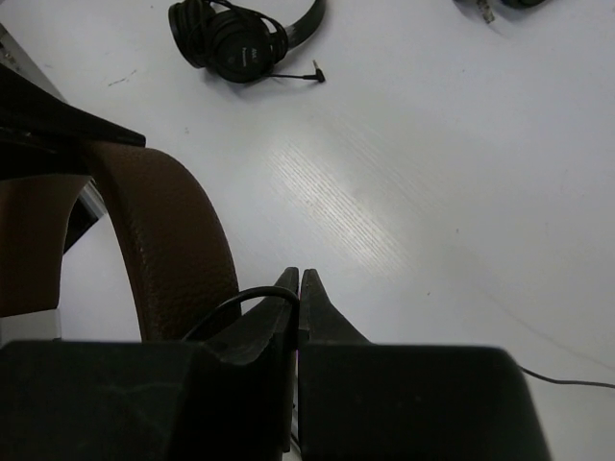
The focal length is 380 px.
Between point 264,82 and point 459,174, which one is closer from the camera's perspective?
point 459,174

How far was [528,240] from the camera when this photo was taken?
1.055 ft

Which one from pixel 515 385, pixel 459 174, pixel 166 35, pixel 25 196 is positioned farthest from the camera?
pixel 166 35

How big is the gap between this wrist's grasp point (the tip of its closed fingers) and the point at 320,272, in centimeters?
20.8

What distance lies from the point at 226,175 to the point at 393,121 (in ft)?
0.591

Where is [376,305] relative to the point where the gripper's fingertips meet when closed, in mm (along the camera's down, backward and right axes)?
(51, -189, 60)

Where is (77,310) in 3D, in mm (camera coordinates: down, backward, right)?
(88, -397, -254)

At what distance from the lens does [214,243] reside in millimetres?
125

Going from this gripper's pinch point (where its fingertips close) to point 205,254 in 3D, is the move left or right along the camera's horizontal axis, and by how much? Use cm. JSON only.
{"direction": "left", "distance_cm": 2.9}

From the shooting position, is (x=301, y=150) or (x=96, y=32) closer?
(x=301, y=150)

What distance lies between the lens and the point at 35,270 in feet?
0.600

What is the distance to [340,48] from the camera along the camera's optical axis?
40.2 centimetres

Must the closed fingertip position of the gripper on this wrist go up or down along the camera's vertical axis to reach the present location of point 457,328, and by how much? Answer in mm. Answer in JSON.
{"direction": "down", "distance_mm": 67}

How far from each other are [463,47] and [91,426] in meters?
0.427

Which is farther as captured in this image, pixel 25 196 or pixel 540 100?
pixel 540 100

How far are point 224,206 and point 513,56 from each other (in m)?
0.321

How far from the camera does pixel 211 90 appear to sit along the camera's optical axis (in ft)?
1.396

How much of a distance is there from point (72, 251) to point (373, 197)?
0.333 meters

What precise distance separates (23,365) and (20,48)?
26.28 inches

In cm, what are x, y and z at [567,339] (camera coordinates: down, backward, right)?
(9.0, -30.0, 20.2)

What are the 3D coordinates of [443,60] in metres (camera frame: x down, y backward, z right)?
(-0.168, -0.374, 0.127)

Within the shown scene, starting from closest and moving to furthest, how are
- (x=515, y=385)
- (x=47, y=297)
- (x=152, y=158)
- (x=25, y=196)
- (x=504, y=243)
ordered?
(x=515, y=385) < (x=152, y=158) < (x=25, y=196) < (x=47, y=297) < (x=504, y=243)

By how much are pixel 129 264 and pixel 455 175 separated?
1.004 ft

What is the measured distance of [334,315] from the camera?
9.5 centimetres

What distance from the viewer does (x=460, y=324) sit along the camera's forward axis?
0.320 meters

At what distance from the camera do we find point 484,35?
37.0cm

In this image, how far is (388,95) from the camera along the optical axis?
0.378 metres
